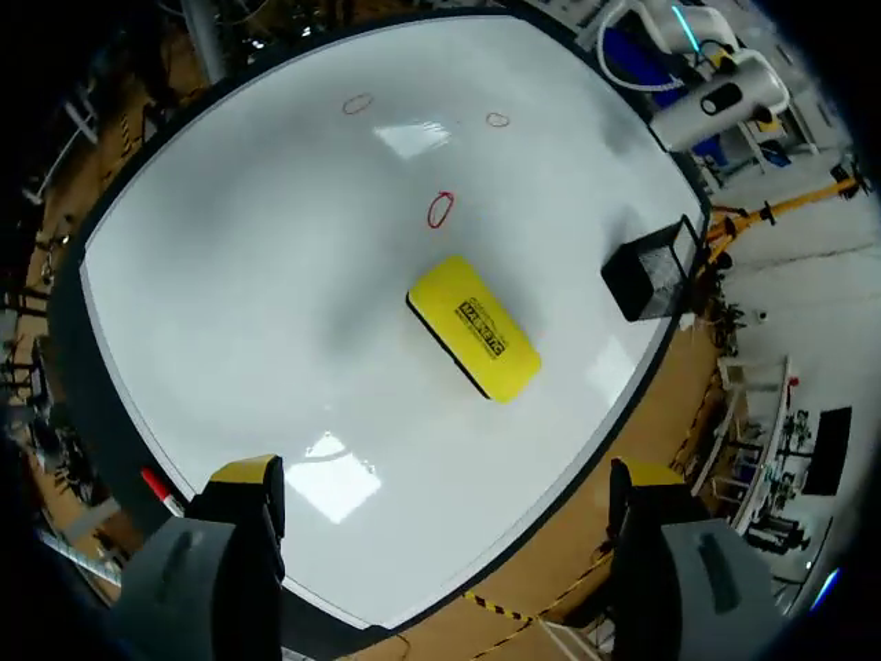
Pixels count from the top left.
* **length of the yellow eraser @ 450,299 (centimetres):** 11
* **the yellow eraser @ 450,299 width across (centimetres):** 5
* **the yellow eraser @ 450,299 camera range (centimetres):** 20
